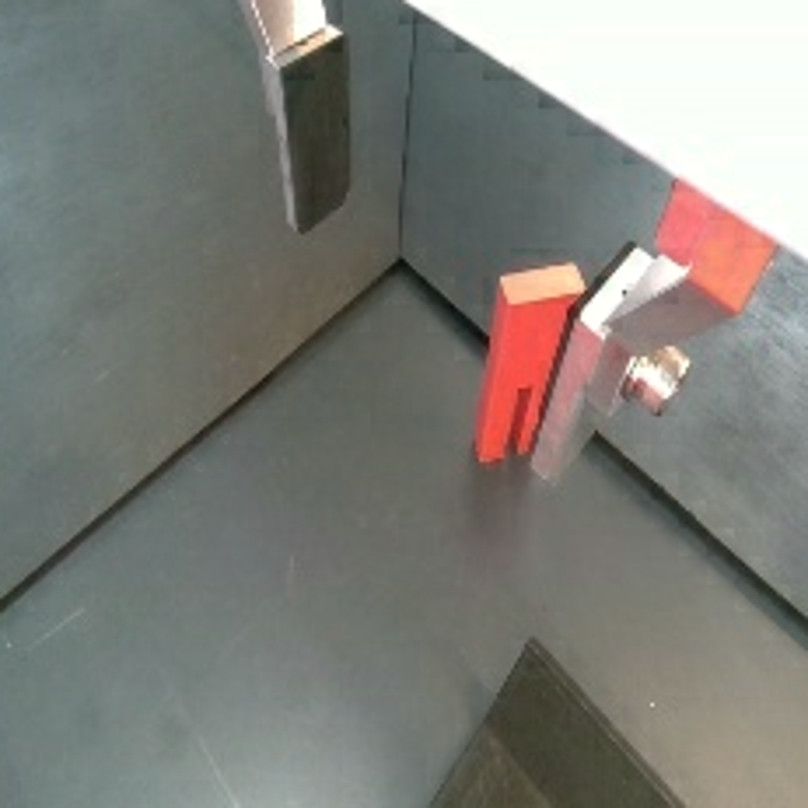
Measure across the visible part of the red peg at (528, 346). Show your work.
Physical size ≈ 10.5 cm
Opposite edges: (507, 457), (544, 268)
Size in pixels = √((544 - 507)² + (457 - 268)²) = 193 px
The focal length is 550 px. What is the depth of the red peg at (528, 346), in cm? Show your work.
Depth = focal length × physical size / size in pixels = 550 × 10.5 / 193 = 29.9 cm
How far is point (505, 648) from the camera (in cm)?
28.5
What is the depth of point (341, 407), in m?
0.356
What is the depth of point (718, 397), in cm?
30.3
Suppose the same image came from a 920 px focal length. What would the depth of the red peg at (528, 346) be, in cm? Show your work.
Depth = focal length × physical size / size in pixels = 920 × 10.5 / 193 = 50.1 cm
